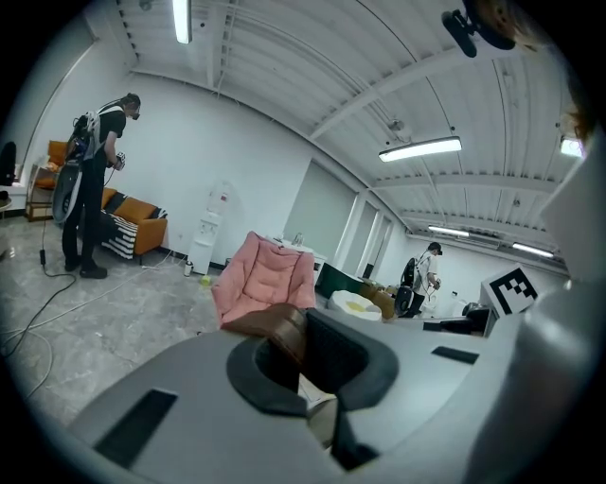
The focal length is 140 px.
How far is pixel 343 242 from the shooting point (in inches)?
129.35

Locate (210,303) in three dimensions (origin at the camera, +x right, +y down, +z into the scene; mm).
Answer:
(-926, 640, 1219)

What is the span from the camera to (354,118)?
5.347 ft

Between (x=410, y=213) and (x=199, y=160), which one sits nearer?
(x=199, y=160)

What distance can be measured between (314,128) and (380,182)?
6.176 feet

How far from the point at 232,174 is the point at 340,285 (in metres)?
2.574

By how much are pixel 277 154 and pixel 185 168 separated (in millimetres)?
1462

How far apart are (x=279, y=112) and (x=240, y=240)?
2.225 m

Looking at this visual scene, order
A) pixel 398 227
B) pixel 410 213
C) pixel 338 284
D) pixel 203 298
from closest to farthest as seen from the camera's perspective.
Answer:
1. pixel 203 298
2. pixel 338 284
3. pixel 410 213
4. pixel 398 227

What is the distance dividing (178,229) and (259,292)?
1.740 m

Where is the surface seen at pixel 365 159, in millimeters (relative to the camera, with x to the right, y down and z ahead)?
(1243, -1611, 2465)

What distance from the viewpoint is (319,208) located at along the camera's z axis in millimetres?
2847

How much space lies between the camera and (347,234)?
324.1 cm

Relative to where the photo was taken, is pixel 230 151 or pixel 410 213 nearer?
pixel 230 151

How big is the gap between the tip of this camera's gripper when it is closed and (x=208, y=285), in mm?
1899

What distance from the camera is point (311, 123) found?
2.047 meters

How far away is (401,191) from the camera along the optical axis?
295.6cm

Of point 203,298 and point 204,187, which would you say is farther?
point 204,187

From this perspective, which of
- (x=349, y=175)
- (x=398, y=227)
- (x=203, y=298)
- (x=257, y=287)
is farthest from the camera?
(x=398, y=227)

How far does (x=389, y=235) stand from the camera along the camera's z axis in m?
4.117

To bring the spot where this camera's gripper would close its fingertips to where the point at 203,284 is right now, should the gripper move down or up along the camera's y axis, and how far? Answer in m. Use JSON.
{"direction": "down", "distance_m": 0.476}

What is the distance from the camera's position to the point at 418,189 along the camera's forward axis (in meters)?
2.521

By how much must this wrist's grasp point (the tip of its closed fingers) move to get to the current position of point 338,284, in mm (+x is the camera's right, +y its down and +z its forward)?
(639, 744, 2389)

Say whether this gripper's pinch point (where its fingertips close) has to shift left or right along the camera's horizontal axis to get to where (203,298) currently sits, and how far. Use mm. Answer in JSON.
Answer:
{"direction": "left", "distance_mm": 1041}

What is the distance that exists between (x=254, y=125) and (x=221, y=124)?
0.527 m

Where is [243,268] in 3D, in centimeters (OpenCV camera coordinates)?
(-43.3, 20.9, 99.1)

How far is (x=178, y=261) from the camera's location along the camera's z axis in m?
1.667
